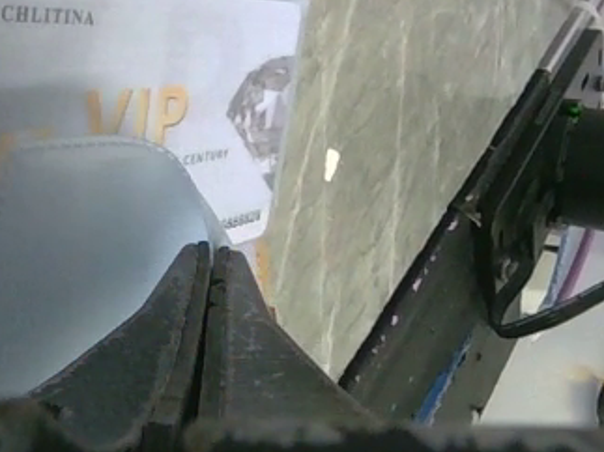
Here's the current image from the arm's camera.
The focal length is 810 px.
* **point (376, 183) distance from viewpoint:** 27cm.
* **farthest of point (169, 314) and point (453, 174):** Point (453, 174).
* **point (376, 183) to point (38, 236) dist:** 16cm.
